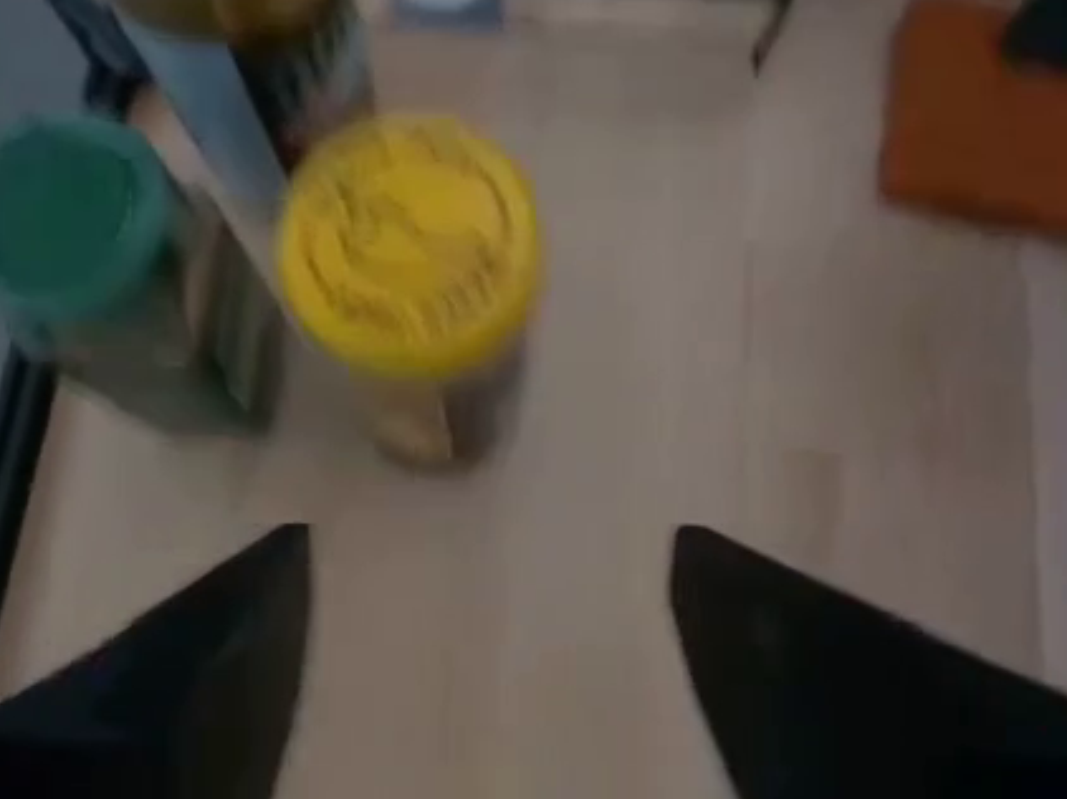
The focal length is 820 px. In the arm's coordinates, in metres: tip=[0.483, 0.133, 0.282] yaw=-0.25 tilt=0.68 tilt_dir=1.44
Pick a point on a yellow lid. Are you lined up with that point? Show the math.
Yellow lid: at (410, 223)
Where the gripper would land if lowered vertically: (503, 659)
Error right in the image: about -0.018 m
Error up in the image: about 0.088 m
Image right, in the arm's axes = (cos(yaw), sin(yaw)) = (cos(-0.25), sin(-0.25)) = (0.969, -0.247)
Image up, in the arm's axes = (-sin(yaw), cos(yaw)) = (0.247, 0.969)
Move = error right * image right + error up * image up = -0.018 * (0.969, -0.247) + 0.088 * (0.247, 0.969) = (0.004, 0.090) m
Target = tip + move = (0.483, 0.133) + (0.004, 0.090) = (0.487, 0.223) m
Distance to move = sqrt(0.004^2 + 0.090^2) = 0.090 m
Lined up (within 0.02 m)? 0.090 >= 0.02, so no
